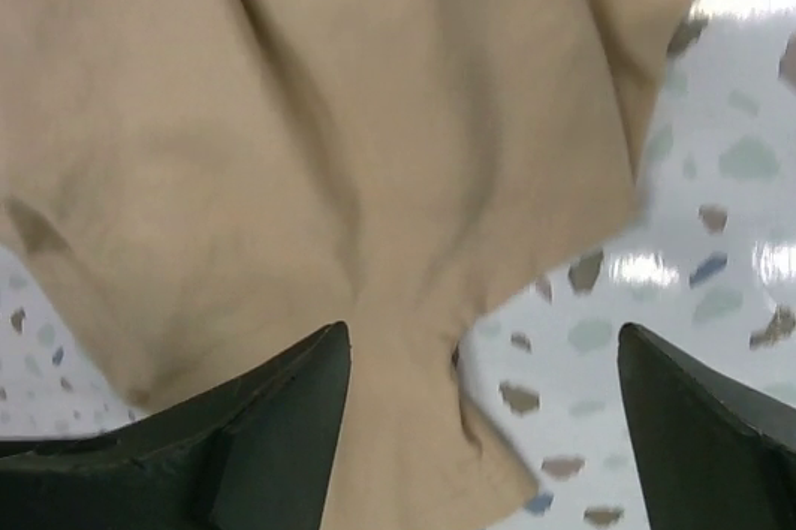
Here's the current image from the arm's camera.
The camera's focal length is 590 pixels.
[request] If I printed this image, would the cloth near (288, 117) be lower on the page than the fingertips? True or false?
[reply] False
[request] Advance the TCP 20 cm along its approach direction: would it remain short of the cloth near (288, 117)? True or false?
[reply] False
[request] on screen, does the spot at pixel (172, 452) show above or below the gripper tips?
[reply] Below
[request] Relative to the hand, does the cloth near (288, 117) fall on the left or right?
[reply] left
